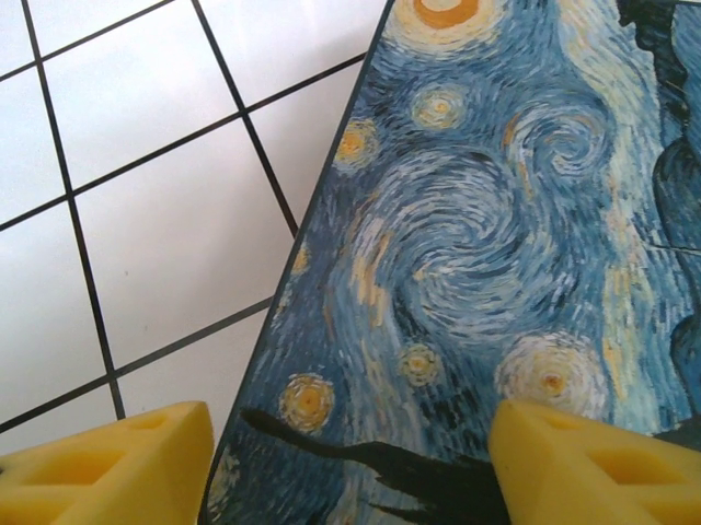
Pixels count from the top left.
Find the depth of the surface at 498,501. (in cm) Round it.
About 9 cm.
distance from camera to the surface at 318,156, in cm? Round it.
About 21 cm.
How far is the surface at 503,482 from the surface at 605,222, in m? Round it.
About 0.06 m.
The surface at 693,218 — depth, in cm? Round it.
About 10 cm.
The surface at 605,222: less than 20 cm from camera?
Yep.
